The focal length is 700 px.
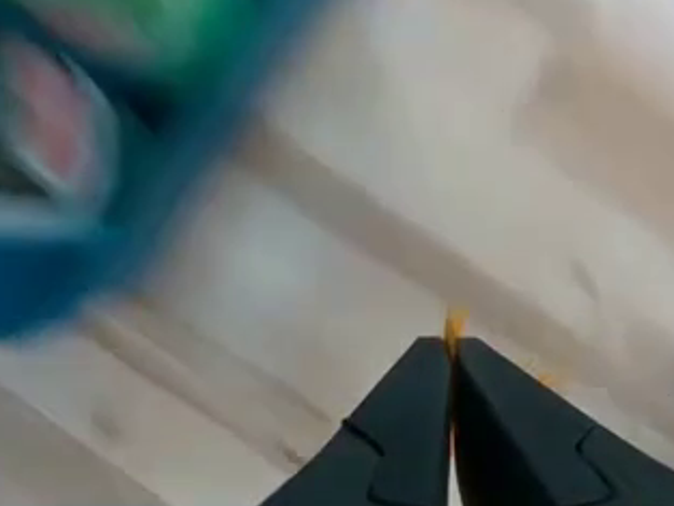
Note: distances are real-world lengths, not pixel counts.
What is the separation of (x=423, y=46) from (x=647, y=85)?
8.0cm

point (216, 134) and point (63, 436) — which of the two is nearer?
point (216, 134)

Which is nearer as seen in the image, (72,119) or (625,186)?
(72,119)

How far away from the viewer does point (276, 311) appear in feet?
0.830

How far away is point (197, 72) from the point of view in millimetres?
199

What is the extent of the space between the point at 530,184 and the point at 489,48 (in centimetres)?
5.0

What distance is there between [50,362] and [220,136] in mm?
103

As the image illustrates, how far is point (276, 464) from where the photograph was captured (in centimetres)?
25.2

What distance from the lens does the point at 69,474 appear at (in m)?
0.261

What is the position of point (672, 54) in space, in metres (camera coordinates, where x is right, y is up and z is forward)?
(0.119, 0.070, 0.237)

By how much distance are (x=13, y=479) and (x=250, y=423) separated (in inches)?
3.52

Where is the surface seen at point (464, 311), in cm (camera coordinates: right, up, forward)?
(4.5, -2.1, 24.5)

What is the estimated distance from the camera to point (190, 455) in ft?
0.839

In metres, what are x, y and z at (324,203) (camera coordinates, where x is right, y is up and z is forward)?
(-0.004, 0.018, 0.251)

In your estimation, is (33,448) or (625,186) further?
(33,448)

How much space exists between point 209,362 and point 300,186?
0.233ft

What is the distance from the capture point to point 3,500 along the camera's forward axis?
0.264 m

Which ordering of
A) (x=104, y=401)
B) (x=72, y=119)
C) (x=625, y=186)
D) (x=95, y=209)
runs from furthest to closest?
(x=104, y=401), (x=625, y=186), (x=95, y=209), (x=72, y=119)

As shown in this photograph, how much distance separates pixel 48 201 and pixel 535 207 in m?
0.155

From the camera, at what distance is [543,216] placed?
0.242 m

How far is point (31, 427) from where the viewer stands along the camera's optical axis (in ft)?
0.862

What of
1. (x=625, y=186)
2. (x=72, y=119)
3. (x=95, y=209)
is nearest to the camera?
(x=72, y=119)

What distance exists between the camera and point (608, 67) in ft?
0.786
